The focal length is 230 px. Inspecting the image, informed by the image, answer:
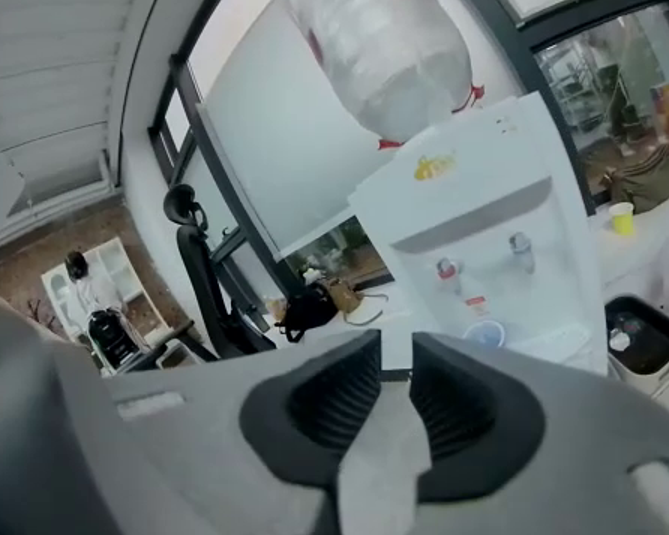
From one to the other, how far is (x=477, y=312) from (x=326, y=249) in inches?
46.23

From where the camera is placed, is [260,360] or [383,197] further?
[383,197]

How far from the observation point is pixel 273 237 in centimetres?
158.1

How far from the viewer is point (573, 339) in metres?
0.249

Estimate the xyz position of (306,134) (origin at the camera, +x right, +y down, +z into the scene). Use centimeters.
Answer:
(-16.4, -65.1, 102.4)

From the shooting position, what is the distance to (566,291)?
0.774 ft

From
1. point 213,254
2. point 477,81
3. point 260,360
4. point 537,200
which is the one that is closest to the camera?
point 260,360

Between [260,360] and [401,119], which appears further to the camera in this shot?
[401,119]

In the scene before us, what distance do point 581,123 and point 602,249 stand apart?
1.522ft

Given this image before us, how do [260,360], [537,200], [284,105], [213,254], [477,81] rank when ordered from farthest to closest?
1. [213,254]
2. [284,105]
3. [477,81]
4. [537,200]
5. [260,360]

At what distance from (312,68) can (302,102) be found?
0.174 metres

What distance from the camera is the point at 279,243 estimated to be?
5.174 ft

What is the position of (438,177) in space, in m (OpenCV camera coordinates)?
(0.127, -0.110, 0.244)

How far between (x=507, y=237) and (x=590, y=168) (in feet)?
2.343

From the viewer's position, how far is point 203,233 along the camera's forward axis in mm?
936

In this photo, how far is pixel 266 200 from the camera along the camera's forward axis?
4.698 ft

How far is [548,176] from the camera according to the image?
0.170 m

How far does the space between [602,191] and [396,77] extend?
0.825 m

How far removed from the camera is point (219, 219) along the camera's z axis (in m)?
1.840

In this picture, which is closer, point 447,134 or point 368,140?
point 447,134

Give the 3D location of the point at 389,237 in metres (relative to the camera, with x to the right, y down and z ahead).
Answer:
(0.083, -0.045, 0.337)

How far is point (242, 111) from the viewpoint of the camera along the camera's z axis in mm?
1187

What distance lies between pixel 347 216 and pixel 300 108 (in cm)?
60.0
